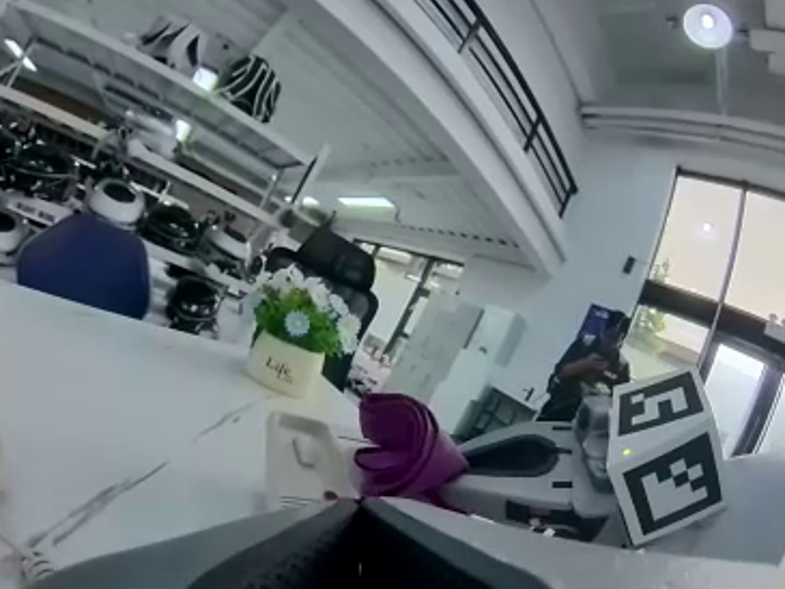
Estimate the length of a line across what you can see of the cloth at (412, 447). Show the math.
True size: about 7.2 cm
Opposite edges: (367, 443), (462, 453)
Size in pixels = sqrt((462 - 367)^2 + (453 - 443)^2) = 96 px
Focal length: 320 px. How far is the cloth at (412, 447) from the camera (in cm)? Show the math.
Depth = focal length * true size / size in pixels = 320 * 7.2 / 96 = 24.0 cm
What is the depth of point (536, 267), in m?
3.721
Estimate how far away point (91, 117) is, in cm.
368.2
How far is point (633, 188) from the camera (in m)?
3.190
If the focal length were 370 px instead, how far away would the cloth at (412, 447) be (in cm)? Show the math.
Depth = focal length * true size / size in pixels = 370 * 7.2 / 96 = 27.8 cm
